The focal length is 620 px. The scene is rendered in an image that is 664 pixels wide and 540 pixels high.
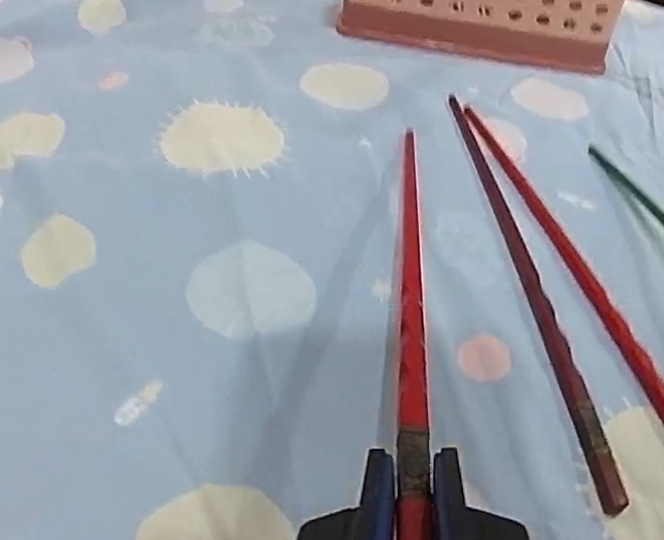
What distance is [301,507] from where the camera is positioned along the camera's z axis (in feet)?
0.557

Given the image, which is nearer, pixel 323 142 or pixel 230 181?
pixel 230 181

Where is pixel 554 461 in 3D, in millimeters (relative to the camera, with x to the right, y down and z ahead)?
(71, 62, 184)

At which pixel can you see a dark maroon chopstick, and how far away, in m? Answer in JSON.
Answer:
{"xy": [538, 316], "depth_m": 0.226}

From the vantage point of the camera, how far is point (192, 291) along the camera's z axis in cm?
22.7

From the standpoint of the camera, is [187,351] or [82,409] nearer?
[82,409]

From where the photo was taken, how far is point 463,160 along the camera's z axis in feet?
0.972

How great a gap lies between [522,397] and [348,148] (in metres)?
0.151

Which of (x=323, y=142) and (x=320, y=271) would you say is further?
(x=323, y=142)

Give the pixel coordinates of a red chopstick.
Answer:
(410, 294)

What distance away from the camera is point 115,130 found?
29.6 centimetres

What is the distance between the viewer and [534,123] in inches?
12.89

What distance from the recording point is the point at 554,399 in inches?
7.94

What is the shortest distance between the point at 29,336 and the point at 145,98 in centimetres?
16.3

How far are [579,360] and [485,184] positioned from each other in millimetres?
102

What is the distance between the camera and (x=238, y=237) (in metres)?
0.249

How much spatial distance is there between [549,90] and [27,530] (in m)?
0.356

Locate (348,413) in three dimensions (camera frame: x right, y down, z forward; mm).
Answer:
(5, 46, 195)

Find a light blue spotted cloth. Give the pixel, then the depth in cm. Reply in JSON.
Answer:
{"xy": [61, 274], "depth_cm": 22.7}

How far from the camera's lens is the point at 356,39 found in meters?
0.387
